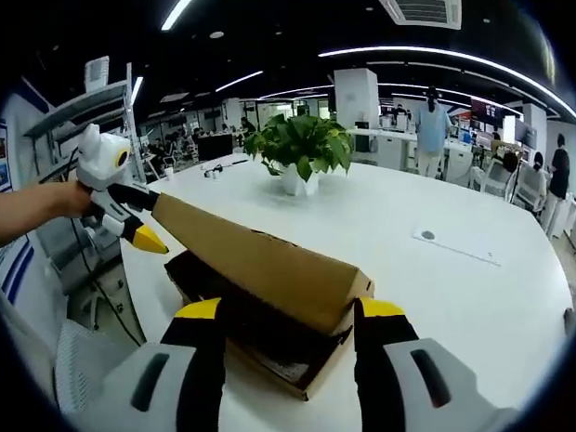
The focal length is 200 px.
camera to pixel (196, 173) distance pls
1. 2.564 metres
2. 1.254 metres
2
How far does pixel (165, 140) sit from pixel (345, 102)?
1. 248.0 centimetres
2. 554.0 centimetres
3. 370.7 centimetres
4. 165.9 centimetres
2
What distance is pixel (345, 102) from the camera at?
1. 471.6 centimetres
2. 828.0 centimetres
1
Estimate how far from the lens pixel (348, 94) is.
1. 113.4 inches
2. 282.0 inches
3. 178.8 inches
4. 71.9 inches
3
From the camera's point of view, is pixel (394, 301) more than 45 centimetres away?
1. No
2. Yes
1
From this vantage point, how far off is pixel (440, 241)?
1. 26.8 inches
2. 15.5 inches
2
